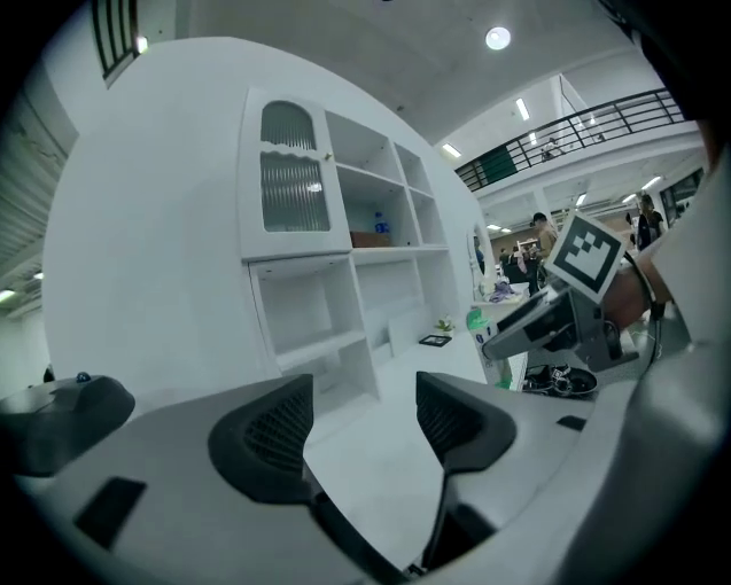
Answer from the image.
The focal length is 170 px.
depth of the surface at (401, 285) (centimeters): 106.1
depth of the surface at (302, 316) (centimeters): 68.4
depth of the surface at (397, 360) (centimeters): 83.4
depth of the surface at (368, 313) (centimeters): 90.1
